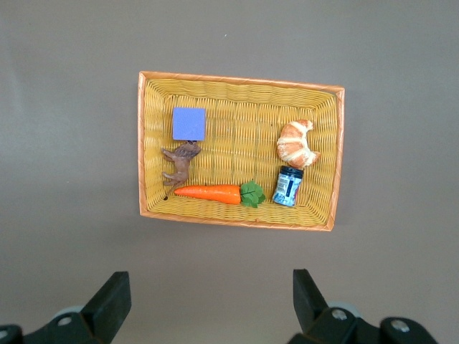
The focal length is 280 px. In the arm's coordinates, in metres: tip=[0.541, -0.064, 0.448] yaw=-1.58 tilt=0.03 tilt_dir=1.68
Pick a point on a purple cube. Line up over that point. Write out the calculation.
Purple cube: pixel (188, 120)
Spot straight below the gripper: (230, 176)
Gap right in the picture ≈ -0.076 m
Gap up in the picture ≈ 0.116 m
Picture right, in the arm's axes = (cos(yaw), sin(yaw)) = (cos(-1.58), sin(-1.58)) = (-0.009, -1.000)
Picture up, in the arm's axes = (-sin(yaw), cos(yaw)) = (1.000, -0.009)
Move = gap right * picture right + gap up * picture up = -0.076 * (-0.009, -1.000) + 0.116 * (1.000, -0.009) = (0.117, 0.075) m
Goal = tip + move = (0.541, -0.064) + (0.117, 0.075) = (0.658, 0.011) m
Length of the move = sqrt(0.117^2 + 0.075^2) = 0.139 m
Already lined up (within 0.02 m)? 0.139 >= 0.02, so no
